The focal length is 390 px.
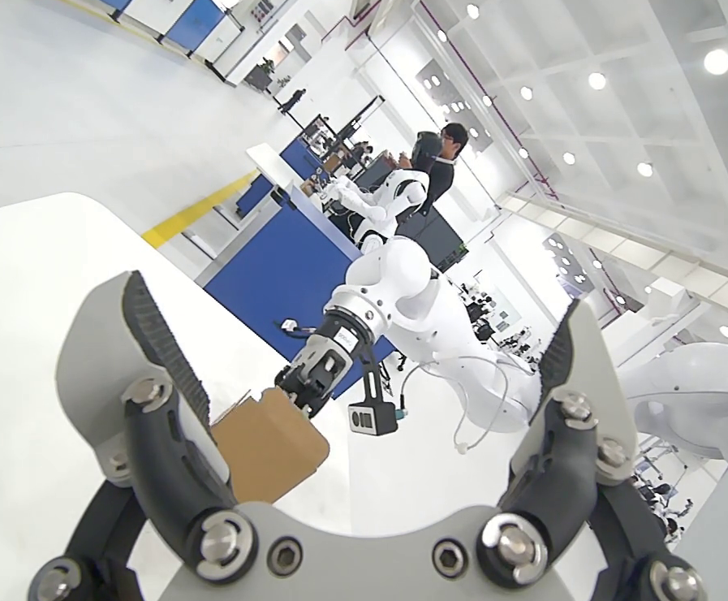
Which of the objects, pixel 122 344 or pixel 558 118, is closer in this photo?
pixel 122 344

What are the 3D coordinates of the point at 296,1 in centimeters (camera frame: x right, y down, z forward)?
(-87.9, -388.8, 479.8)

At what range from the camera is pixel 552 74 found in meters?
5.130

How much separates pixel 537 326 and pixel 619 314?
1.452 m

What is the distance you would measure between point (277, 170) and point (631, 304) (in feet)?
20.394

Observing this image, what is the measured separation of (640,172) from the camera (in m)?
5.084

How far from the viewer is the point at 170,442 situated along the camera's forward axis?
0.250ft

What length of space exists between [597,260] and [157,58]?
6.831 meters

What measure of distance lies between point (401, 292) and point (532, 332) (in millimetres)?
6178

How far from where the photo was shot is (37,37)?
237.9 centimetres

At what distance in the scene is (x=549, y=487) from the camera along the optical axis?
0.240 ft

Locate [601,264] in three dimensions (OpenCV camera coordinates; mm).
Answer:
(3809, -577, 6095)

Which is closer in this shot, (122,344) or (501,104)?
(122,344)

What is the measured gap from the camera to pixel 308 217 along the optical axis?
1.169 metres

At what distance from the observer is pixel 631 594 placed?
66 millimetres

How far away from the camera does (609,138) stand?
5.131 meters

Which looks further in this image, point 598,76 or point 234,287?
point 598,76

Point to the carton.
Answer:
(265, 446)
